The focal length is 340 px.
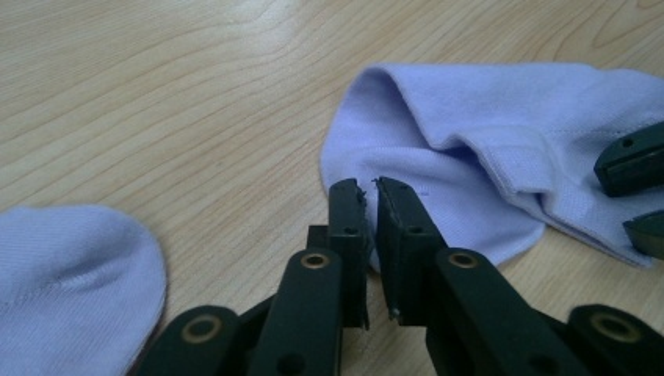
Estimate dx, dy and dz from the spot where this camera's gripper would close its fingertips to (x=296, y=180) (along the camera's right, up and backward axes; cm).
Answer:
(-2.2, 1.0, -0.9)

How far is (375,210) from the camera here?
0.097 metres

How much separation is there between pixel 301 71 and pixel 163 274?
0.097 meters

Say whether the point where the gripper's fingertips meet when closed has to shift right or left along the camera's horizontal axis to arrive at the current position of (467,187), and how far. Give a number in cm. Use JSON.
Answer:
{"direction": "right", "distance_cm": 3.1}

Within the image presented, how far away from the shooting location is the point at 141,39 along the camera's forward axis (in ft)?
0.504

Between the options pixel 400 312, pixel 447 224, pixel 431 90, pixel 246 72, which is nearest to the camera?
pixel 400 312

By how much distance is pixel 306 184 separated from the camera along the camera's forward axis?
4.79 inches

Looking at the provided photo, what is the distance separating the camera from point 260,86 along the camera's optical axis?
0.143m

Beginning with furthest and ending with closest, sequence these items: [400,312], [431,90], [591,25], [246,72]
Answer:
[591,25], [246,72], [431,90], [400,312]

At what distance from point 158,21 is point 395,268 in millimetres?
161

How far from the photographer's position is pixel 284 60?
0.151m

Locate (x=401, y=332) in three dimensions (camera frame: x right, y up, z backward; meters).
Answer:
(0.020, -0.042, -0.099)

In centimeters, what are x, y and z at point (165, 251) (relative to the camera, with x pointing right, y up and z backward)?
(-5.3, -2.0, -10.8)

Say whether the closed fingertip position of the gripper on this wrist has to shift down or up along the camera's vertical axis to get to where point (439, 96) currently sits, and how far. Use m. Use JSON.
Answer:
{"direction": "up", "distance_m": 0.040}

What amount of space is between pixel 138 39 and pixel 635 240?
0.208 meters

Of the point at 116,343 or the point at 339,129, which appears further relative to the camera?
the point at 339,129

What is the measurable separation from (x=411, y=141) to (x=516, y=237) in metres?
0.045

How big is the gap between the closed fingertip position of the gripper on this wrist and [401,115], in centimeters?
3.6

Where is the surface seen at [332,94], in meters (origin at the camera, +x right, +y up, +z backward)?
(0.000, 0.039, -0.142)

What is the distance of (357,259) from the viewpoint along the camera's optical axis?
72mm

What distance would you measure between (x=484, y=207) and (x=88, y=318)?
11.6cm

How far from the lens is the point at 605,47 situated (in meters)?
0.164

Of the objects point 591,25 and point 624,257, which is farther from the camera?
point 591,25

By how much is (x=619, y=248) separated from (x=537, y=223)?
0.025m

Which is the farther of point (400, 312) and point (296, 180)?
point (296, 180)

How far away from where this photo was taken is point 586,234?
11.2cm

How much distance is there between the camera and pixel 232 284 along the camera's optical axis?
0.341 ft
